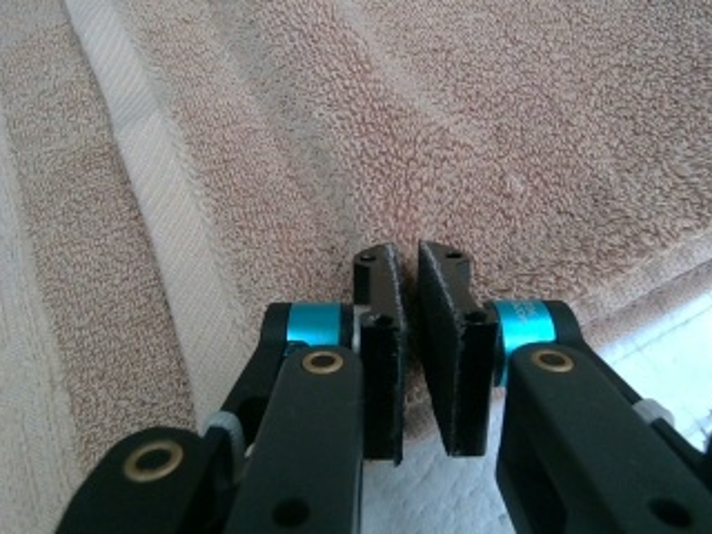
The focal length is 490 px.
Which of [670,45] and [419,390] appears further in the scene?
[670,45]

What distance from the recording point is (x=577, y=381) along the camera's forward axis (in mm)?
66

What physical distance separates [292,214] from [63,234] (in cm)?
6.7

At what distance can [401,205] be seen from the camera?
133 mm

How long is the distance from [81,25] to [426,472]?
19.7 cm

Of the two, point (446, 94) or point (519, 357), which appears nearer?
point (519, 357)

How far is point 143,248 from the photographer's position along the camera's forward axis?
0.135 meters

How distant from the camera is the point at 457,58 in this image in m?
0.157

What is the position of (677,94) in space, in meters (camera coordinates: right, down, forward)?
(0.089, -0.048, 0.132)

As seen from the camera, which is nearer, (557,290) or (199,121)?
(557,290)

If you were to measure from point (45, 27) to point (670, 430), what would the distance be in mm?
230

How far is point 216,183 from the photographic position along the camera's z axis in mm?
143

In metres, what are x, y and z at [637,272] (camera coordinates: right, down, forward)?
(0.065, 0.001, 0.111)

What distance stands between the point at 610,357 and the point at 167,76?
6.31 inches

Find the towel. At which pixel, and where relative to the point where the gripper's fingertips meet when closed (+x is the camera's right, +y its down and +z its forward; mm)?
[552, 134], offset (49, -45, 29)

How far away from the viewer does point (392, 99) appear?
15.0cm

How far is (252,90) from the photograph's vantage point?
160 millimetres

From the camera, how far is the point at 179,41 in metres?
0.173
